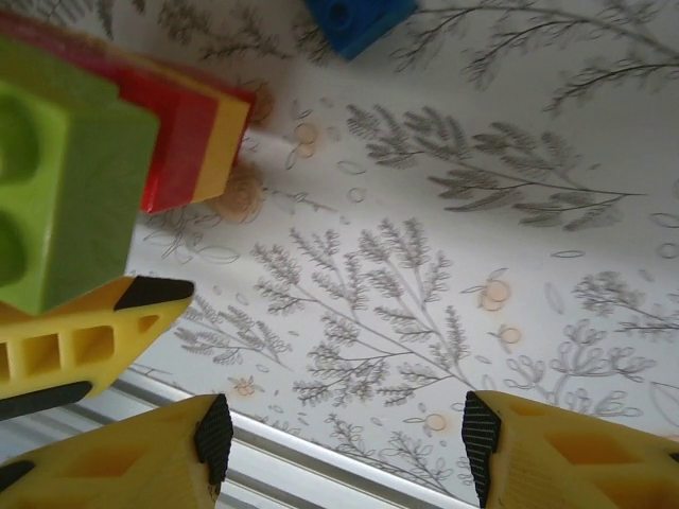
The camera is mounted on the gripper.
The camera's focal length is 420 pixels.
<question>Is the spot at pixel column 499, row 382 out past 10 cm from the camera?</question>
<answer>yes</answer>
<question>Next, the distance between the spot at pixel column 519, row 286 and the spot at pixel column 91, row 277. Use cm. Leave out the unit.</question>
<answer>14.9</answer>
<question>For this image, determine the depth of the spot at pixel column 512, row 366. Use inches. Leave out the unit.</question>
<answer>6.9</answer>
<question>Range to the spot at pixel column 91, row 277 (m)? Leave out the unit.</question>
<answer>0.069</answer>
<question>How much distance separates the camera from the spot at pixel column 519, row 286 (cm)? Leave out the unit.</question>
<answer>16.5</answer>
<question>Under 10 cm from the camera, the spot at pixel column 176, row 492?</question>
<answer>yes</answer>
